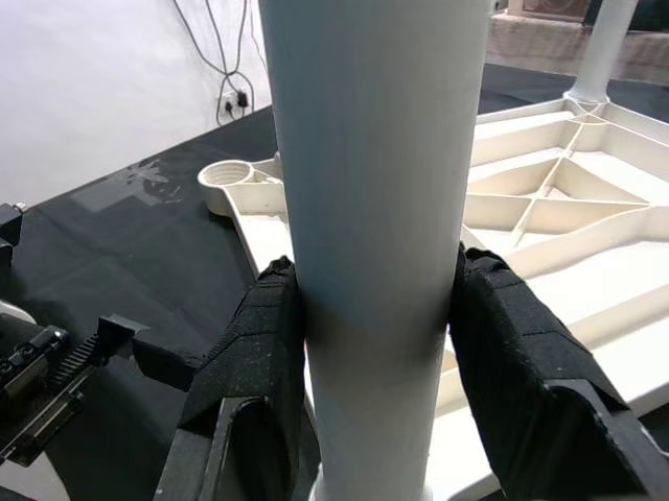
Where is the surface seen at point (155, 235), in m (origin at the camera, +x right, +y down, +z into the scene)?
(-0.178, -0.009, 0.408)

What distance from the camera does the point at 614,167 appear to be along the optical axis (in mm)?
415

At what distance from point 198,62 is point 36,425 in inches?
42.93

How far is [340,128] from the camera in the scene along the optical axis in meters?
0.065

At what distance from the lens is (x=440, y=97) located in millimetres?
65

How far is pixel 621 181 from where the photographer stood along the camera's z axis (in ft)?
1.269

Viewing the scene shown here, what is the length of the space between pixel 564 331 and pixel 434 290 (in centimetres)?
2.3

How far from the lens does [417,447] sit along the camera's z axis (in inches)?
4.24

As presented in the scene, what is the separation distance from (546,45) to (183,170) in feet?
2.833

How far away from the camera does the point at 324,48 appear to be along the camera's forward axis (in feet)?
0.201

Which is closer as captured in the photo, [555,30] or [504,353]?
[504,353]

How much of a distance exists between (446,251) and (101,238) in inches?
16.34

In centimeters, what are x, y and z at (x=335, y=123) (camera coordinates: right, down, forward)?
(0.0, -1.9, 6.5)

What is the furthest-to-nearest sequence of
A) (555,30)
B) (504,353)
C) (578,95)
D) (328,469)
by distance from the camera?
(555,30), (578,95), (328,469), (504,353)

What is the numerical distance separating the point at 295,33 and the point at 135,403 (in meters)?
0.247

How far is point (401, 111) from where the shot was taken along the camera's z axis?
63mm

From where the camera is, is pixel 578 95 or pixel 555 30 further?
pixel 555 30

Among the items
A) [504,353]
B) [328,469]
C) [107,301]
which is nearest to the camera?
[504,353]

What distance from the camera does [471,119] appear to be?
71 mm

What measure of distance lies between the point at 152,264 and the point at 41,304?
89mm

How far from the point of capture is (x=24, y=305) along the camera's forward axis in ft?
1.118

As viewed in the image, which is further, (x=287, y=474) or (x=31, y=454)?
(x=31, y=454)

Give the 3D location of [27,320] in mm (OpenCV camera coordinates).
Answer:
(-137, 34, 184)
